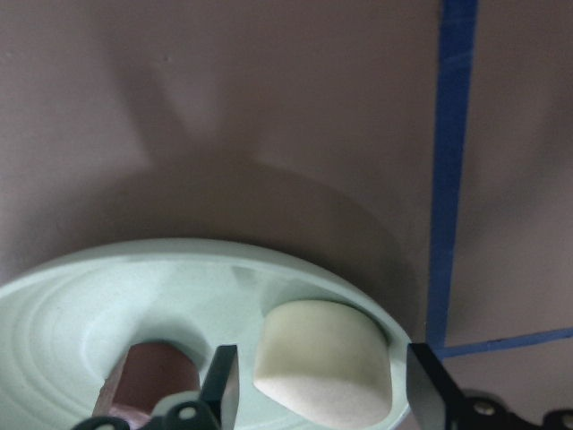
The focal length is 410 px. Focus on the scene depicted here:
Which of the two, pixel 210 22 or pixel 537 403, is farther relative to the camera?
pixel 537 403

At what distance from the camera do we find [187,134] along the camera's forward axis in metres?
0.126

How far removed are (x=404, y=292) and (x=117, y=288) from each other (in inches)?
4.69

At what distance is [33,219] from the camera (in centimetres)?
14.3

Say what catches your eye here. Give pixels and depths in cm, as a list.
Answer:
- cream-white bun (322, 358): 15.0 cm

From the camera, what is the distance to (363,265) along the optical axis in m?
0.168

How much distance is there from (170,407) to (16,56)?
102 millimetres

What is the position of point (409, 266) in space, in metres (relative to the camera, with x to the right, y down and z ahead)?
(0.049, 0.021, 0.170)

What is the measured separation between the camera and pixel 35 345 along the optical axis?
180 mm

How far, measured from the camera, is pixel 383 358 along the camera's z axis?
0.161 metres

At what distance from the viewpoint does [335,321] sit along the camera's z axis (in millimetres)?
159

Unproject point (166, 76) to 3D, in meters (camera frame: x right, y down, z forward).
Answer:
(-0.034, -0.038, 0.114)

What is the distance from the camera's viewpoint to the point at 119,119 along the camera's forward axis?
0.121m

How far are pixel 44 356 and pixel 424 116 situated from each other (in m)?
0.188

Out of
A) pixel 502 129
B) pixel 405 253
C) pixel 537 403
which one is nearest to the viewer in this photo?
pixel 502 129

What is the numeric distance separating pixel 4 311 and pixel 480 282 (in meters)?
0.190

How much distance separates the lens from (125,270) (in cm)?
15.6

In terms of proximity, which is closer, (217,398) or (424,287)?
(217,398)
